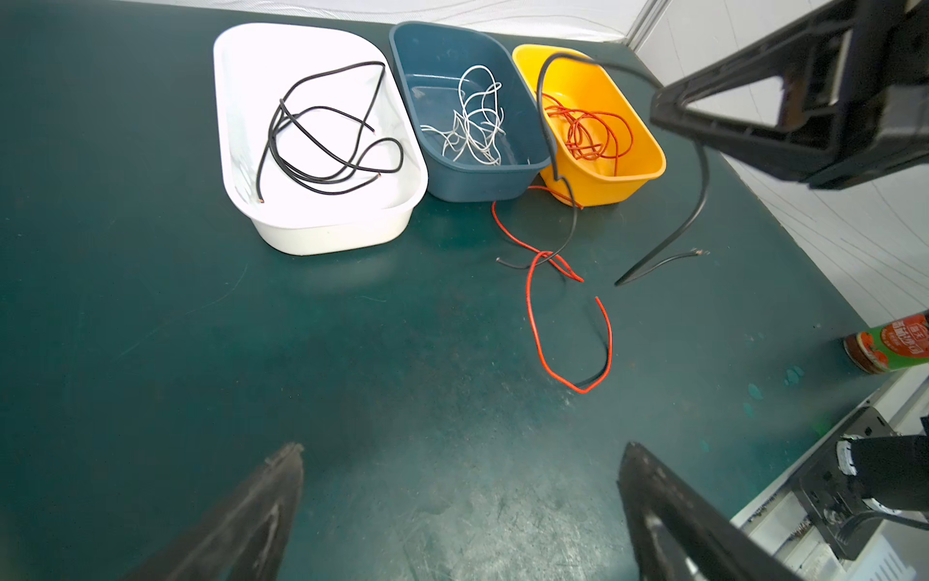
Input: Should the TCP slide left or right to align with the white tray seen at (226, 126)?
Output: left
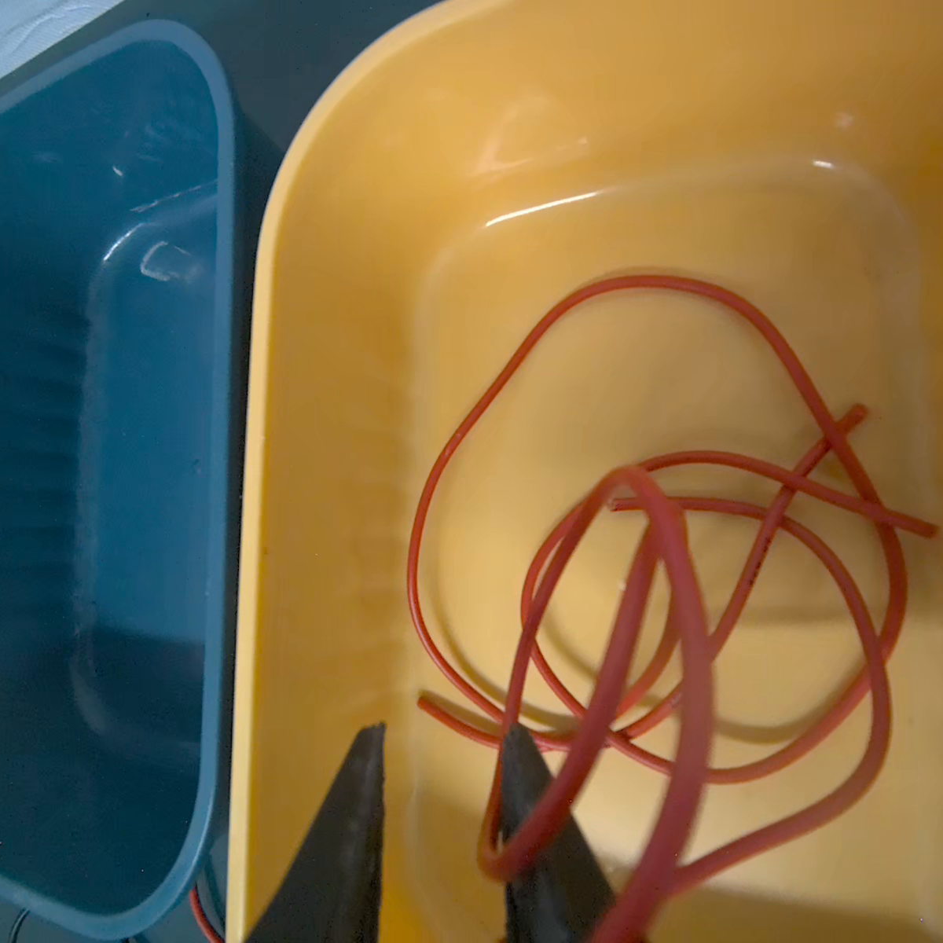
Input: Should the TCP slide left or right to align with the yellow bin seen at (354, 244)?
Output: left
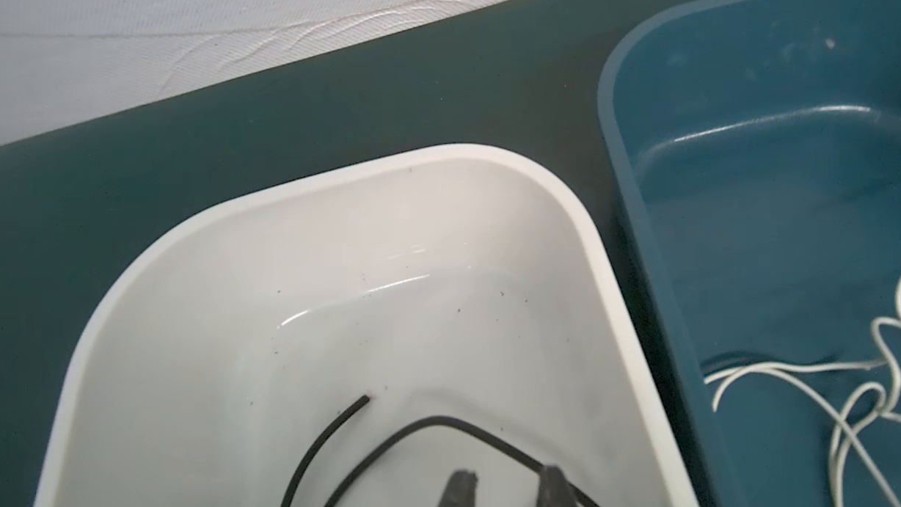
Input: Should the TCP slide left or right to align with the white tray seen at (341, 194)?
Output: left
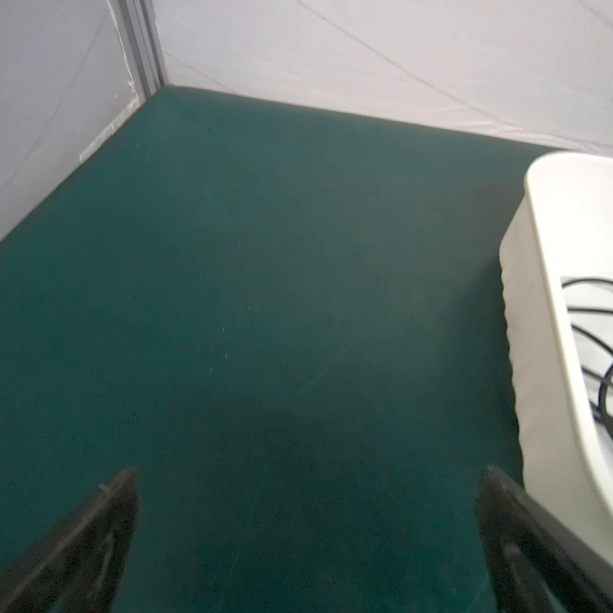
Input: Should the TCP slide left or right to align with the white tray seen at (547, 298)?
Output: right
